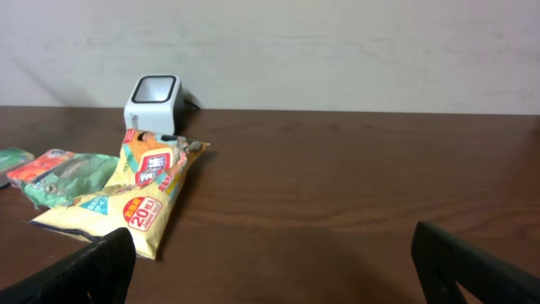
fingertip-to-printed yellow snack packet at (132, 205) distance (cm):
24.2
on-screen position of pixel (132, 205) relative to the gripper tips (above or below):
above
